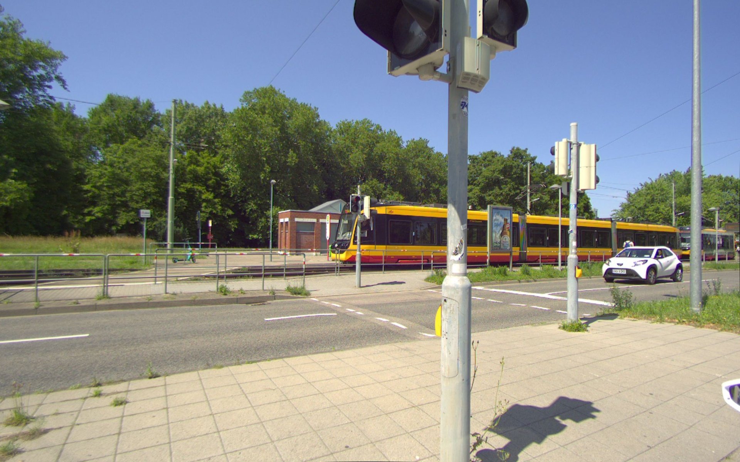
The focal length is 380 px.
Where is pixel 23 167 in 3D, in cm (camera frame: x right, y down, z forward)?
(-3380, -618, 3671)

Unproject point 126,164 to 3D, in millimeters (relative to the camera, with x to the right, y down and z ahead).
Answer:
(-34208, -9187, 52776)

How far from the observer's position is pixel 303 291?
36.4 feet

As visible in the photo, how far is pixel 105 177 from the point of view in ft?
145

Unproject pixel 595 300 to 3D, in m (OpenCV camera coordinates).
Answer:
(5.82, 1.67, 9.93)

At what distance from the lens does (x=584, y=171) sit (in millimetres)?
6429

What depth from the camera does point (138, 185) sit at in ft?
144

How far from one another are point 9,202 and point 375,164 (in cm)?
4980

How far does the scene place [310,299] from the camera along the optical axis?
10.1 metres

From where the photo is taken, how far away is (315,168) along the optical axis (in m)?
59.0

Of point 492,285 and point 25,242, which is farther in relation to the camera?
point 25,242

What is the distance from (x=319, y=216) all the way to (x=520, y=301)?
2184 centimetres

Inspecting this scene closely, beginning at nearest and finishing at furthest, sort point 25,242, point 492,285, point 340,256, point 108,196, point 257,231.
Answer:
point 492,285, point 340,256, point 25,242, point 108,196, point 257,231

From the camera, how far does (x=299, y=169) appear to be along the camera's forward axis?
177 ft

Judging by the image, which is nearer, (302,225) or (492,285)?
(492,285)

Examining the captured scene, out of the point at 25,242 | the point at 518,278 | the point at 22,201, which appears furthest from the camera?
the point at 22,201

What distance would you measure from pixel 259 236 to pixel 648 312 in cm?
4889

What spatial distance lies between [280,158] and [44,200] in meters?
25.4

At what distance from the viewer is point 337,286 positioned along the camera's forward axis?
12.1 m

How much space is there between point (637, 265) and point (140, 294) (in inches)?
678

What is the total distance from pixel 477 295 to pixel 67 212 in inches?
1956

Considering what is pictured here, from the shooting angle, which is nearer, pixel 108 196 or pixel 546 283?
pixel 546 283

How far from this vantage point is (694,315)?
6.71 metres
